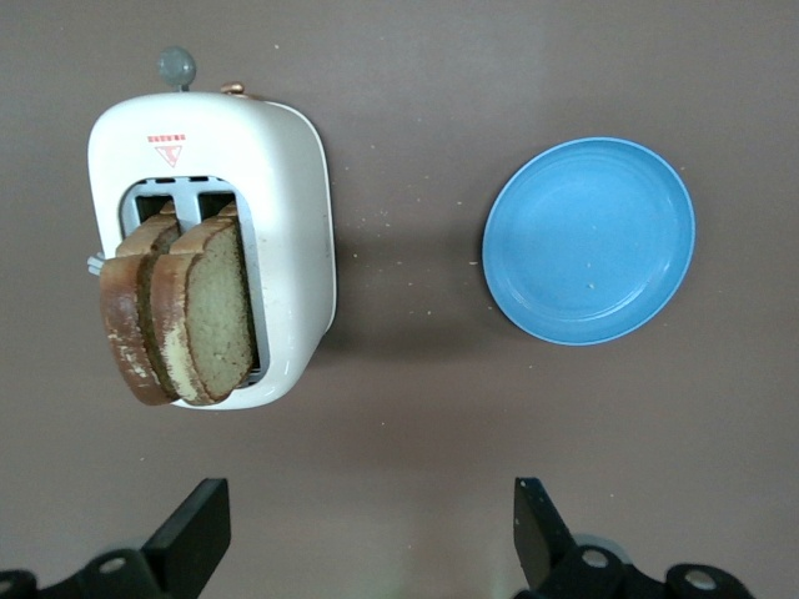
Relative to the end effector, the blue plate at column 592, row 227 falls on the right.
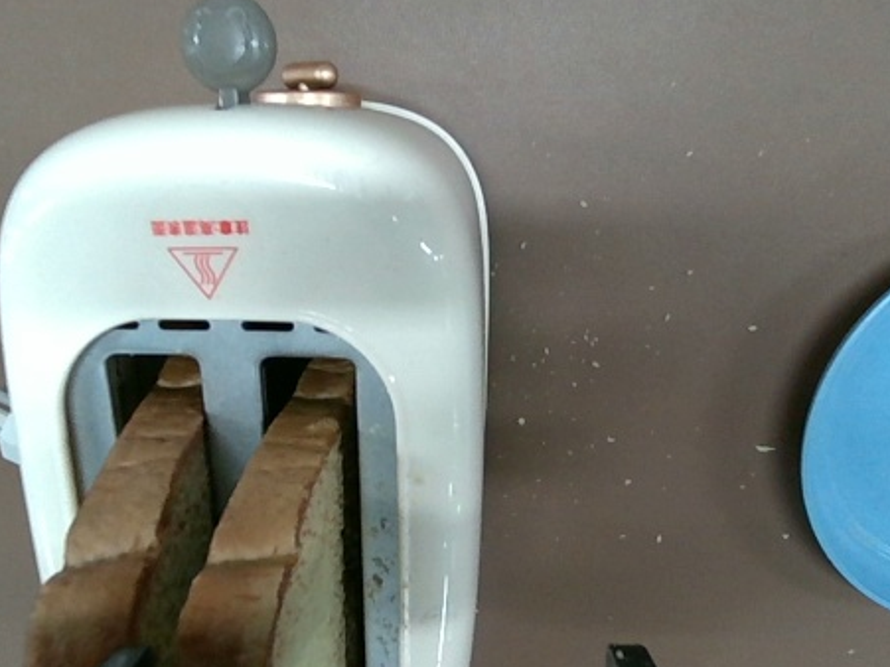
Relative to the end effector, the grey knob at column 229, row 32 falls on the left.
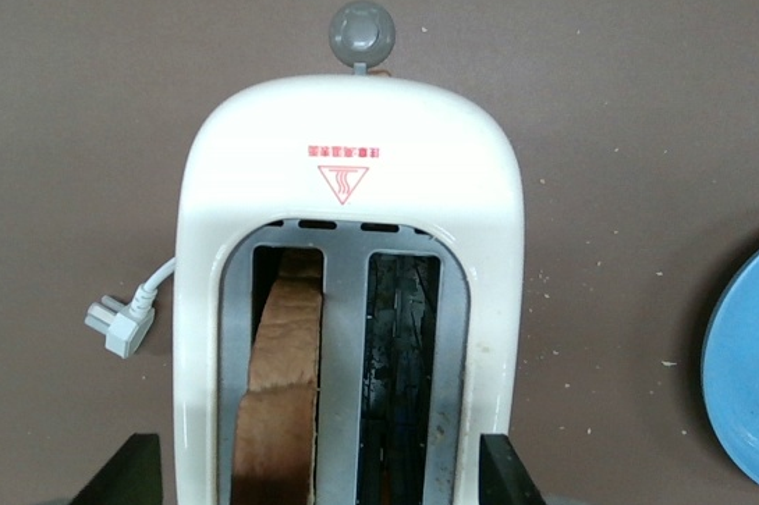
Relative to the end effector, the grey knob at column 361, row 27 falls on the right.
